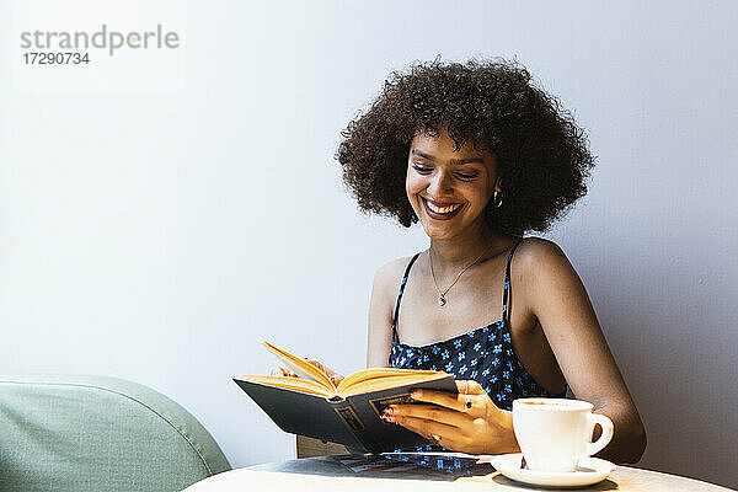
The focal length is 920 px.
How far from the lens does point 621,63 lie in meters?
1.72

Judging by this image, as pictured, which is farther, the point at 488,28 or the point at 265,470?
the point at 488,28

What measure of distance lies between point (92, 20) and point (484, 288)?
1.06 meters

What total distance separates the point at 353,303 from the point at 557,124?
564mm

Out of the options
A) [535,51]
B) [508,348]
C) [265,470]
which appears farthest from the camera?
[535,51]

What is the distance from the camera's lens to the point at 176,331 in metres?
1.96

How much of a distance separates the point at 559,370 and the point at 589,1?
697mm

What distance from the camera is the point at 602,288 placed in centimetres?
175

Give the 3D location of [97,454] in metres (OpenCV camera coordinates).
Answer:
(-0.52, 0.40, 1.78)

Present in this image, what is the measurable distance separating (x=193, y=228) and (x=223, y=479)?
3.05 ft

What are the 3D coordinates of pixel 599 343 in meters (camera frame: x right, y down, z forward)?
(0.35, 0.15, 1.38)

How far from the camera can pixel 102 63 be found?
1998 mm

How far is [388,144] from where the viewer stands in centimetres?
165

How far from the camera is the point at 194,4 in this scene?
6.42 feet

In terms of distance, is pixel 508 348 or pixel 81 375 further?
pixel 81 375

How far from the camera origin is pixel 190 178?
196 cm

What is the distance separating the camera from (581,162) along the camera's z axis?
1.64m

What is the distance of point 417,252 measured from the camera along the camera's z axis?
1.86 metres

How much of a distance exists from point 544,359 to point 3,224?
1.23 metres

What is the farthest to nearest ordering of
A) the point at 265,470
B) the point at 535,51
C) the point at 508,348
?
1. the point at 535,51
2. the point at 508,348
3. the point at 265,470

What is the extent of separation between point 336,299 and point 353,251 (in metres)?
0.10

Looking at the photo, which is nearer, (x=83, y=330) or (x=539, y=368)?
(x=539, y=368)

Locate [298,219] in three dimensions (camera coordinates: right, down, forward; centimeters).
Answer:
(-15, -5, 191)
